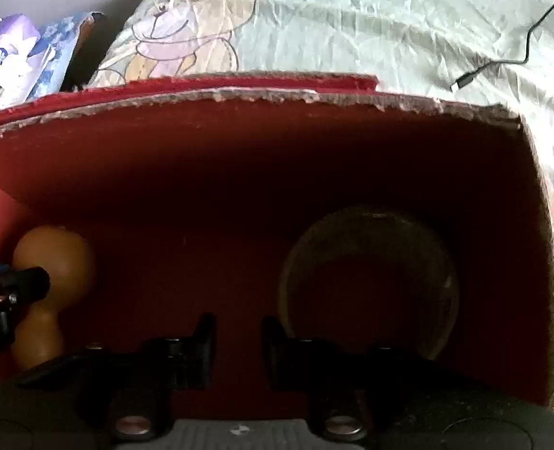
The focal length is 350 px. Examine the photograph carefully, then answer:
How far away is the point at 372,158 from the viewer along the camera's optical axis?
12.1cm

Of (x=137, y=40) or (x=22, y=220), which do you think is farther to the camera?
(x=137, y=40)

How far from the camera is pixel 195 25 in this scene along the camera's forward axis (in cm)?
31.0

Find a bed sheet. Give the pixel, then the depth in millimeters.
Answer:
(337, 21), 289 millimeters

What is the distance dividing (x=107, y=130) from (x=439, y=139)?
11.5 cm

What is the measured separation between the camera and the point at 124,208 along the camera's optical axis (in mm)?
183

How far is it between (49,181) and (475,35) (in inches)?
14.43

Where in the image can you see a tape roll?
[369,279]

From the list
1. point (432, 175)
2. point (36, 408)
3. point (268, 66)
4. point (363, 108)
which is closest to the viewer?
point (36, 408)

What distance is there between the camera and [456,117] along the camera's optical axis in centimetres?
9.3

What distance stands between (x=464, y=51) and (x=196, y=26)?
0.834 ft

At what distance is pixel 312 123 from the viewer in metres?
0.108

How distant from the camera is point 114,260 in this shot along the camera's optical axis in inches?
8.07

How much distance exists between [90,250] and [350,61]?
24.0 cm

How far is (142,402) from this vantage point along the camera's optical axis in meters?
0.059

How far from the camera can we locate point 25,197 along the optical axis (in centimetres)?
18.1

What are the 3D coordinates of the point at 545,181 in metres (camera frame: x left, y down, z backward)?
(-0.077, -0.013, -0.080)

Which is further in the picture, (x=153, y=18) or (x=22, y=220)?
(x=153, y=18)

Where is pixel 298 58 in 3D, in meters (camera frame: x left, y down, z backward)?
(-0.020, -0.139, -0.275)

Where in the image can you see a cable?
[528, 44]
